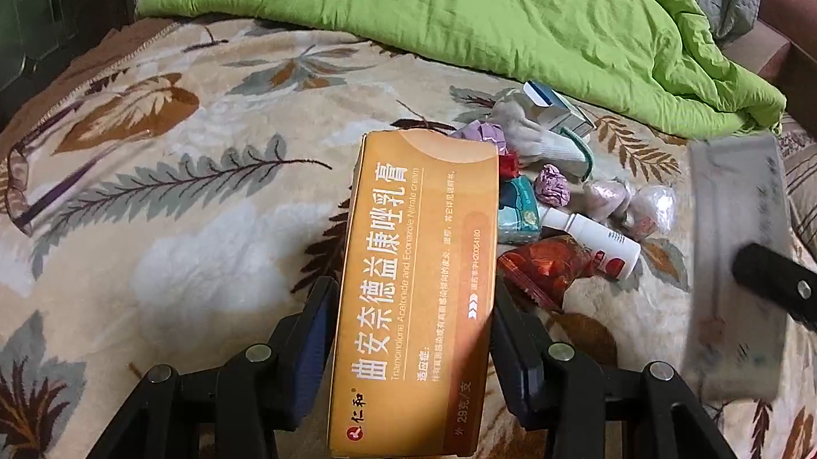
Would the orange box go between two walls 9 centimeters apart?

yep

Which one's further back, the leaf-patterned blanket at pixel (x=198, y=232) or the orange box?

leaf-patterned blanket

